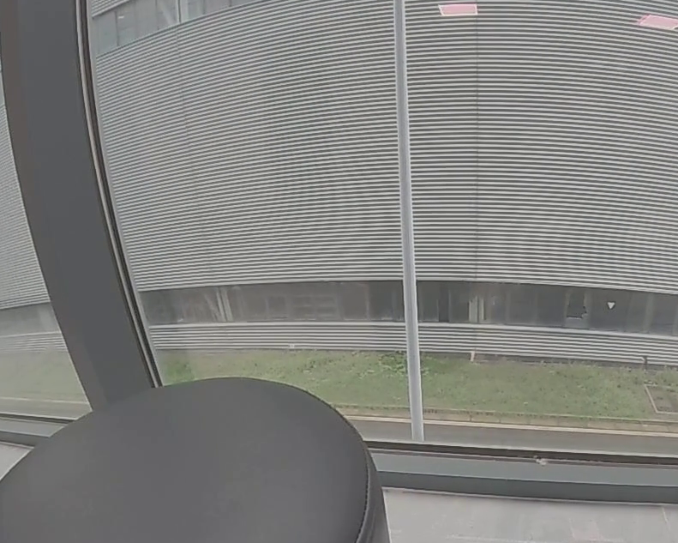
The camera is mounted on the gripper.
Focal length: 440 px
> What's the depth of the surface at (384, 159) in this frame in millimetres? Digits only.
747
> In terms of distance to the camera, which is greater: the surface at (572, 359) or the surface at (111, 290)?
surface at (111, 290)
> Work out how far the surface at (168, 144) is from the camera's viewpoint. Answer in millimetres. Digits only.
857
